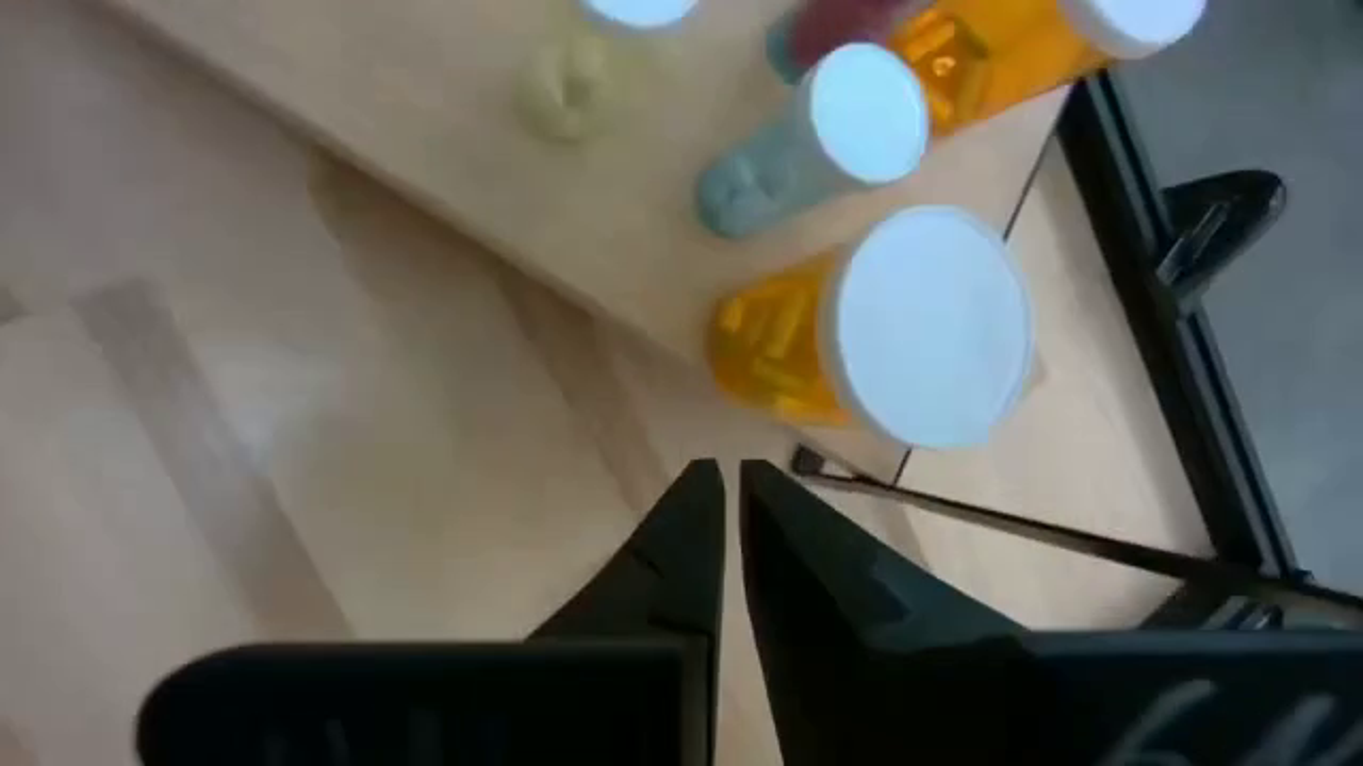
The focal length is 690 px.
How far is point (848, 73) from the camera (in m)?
0.126
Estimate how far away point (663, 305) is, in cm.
17.8
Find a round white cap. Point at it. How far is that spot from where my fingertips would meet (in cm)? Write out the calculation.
Where the fingertips would meet: pixel (742, 495), depth ≈ 10.9 cm
Round white cap: pixel (863, 92), depth ≈ 12.6 cm
Ahead = object depth − fingertip depth = 12.6 − 10.9 = 1.7 cm
Right of the fingertips ≈ 2.4 cm
Down from the fingertips ≈ -7.1 cm
Total distance = √(ahead² + right² + down²) = √(1.7² + 2.4² + (-7.1)²) = 7.7 cm
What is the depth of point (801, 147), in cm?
12.8
